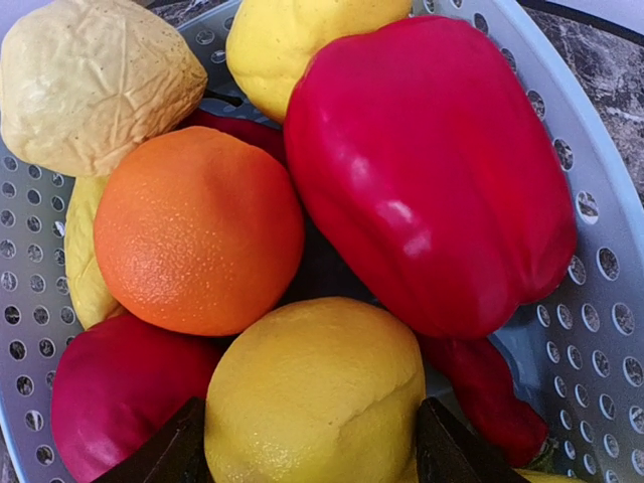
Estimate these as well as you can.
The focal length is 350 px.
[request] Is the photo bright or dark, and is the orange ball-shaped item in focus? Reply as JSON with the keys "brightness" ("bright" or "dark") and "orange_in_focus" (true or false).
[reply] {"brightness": "bright", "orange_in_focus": true}
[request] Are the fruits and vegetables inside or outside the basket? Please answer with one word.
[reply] Inside
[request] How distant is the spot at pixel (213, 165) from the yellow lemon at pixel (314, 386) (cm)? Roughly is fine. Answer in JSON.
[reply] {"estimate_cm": 7}
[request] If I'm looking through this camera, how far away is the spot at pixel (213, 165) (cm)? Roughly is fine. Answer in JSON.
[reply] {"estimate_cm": 9}
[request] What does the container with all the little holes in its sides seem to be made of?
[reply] Plastic
